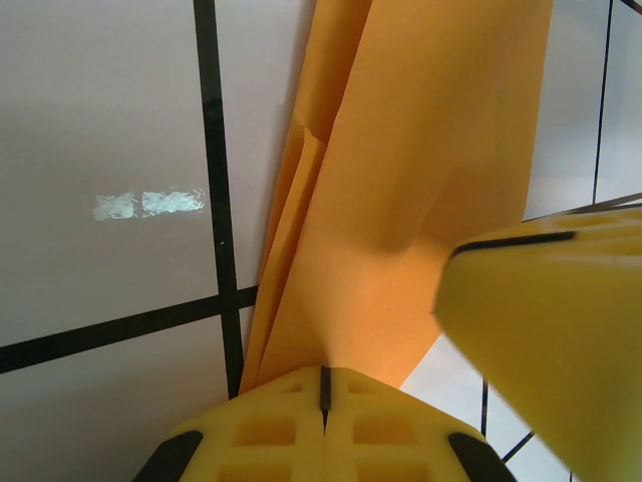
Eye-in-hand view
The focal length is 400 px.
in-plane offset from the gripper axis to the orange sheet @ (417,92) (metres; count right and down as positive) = (0.023, -0.062)
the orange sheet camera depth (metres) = 0.099
